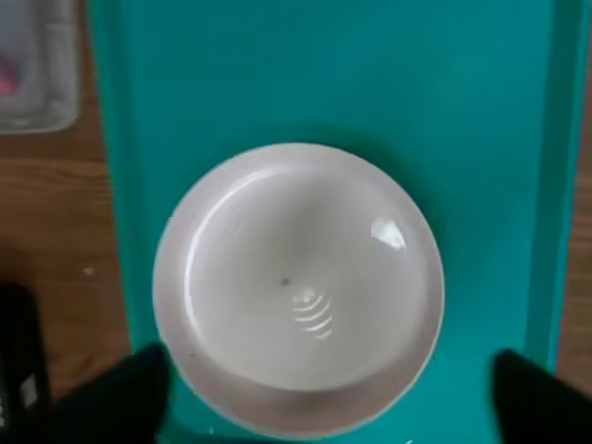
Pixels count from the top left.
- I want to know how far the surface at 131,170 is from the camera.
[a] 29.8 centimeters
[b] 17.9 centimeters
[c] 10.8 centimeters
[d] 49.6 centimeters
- a
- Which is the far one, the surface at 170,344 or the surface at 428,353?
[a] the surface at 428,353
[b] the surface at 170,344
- b
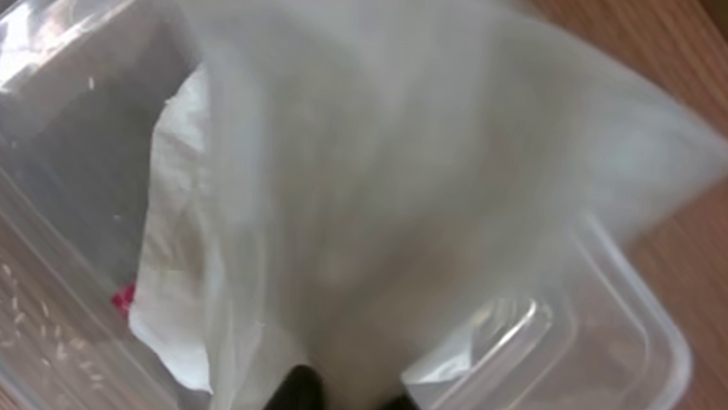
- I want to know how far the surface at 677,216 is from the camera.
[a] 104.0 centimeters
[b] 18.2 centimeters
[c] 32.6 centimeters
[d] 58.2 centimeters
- c
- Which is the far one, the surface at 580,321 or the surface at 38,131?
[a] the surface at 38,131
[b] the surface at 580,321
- b
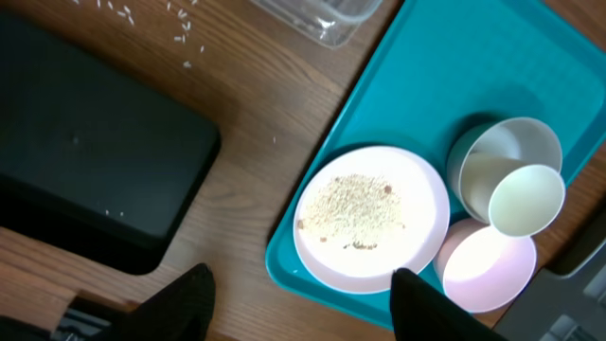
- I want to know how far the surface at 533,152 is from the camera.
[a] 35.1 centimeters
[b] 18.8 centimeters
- a
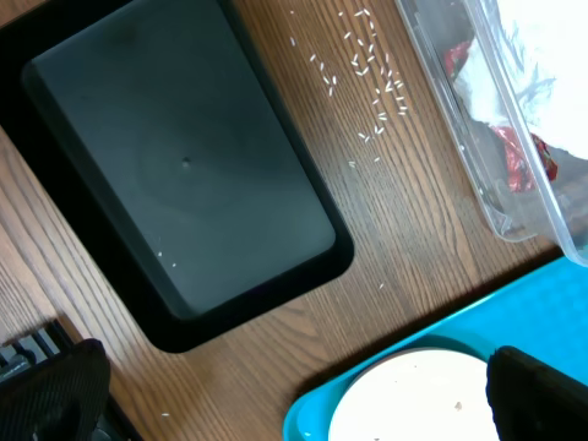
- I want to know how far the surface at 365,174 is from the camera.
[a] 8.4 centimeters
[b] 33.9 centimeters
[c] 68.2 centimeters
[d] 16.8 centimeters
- b
